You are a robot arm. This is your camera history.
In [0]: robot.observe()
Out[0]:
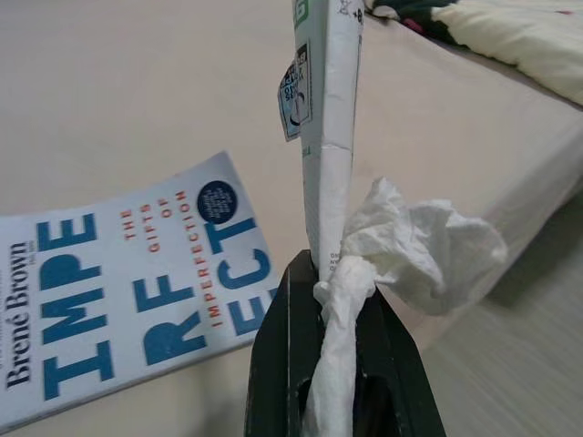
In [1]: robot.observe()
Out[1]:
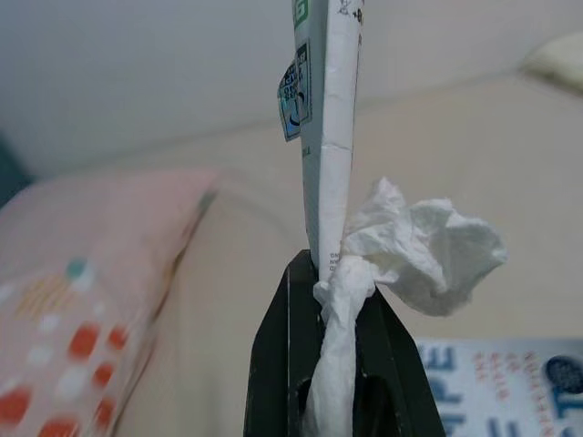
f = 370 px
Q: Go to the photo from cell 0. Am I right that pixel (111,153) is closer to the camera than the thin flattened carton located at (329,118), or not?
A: No.
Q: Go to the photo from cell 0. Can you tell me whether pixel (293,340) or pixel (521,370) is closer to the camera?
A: Pixel (293,340).
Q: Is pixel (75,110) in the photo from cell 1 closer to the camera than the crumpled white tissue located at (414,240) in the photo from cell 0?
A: No.
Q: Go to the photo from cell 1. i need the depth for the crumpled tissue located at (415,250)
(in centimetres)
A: 8.3 cm.
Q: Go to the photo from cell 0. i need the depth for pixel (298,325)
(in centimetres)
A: 6.8 cm.
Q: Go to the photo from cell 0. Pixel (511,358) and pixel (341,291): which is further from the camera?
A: Pixel (511,358).
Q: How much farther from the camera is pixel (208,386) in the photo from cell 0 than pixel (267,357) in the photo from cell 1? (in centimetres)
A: 18.2 cm.
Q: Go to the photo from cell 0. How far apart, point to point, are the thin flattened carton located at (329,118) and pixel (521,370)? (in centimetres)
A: 94.6 cm.
